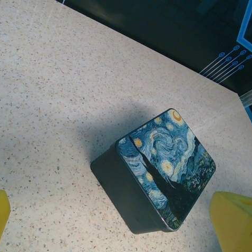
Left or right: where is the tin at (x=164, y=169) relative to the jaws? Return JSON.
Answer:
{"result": "right"}
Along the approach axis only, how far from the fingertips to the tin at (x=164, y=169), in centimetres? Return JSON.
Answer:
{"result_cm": 15.6}
